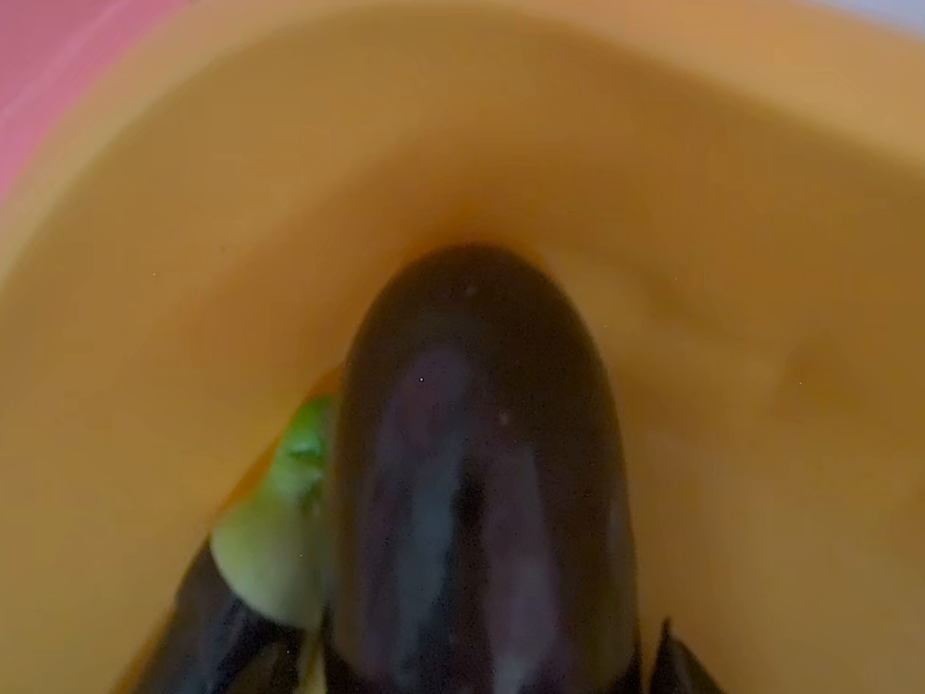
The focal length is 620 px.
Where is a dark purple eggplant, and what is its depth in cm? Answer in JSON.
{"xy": [480, 630], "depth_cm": 6.9}
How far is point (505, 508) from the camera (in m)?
0.071
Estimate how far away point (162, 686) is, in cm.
9.6
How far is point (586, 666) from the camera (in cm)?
7.1
